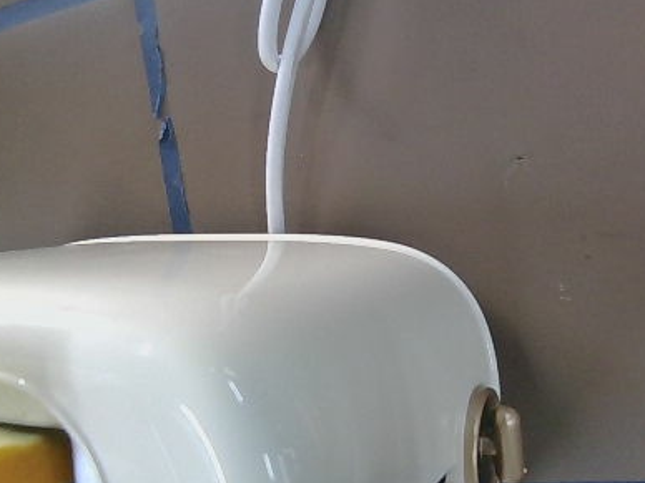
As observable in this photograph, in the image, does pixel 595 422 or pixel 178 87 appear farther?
pixel 178 87

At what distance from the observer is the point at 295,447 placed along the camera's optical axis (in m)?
0.163

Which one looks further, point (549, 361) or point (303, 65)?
point (303, 65)

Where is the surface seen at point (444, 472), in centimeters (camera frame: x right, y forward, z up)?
(3.5, 21.9, -6.7)

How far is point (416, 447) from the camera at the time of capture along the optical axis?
20.5 centimetres

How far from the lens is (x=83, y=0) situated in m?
0.364

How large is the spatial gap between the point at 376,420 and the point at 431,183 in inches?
5.09

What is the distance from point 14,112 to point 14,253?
10.2 cm

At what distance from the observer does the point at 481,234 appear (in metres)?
0.290

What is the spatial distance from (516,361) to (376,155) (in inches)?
3.81

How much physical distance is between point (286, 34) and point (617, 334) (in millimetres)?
174

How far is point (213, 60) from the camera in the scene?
337mm

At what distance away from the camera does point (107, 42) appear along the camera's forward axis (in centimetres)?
36.0

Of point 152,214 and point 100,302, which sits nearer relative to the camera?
point 100,302

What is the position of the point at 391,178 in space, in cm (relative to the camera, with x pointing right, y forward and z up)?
(2.7, 30.4, 2.5)

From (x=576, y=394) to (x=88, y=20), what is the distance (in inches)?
10.47

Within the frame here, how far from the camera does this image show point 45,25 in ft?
1.231

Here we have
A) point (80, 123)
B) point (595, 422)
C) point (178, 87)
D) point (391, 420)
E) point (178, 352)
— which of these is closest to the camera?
point (178, 352)

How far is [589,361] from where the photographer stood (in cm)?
27.5

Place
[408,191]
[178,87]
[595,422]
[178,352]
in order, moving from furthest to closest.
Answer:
[178,87] → [408,191] → [595,422] → [178,352]

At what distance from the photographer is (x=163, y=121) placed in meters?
0.350

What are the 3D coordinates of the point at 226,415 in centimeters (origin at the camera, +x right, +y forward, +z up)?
(-2.0, 15.8, -3.6)

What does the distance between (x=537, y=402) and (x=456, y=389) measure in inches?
2.44
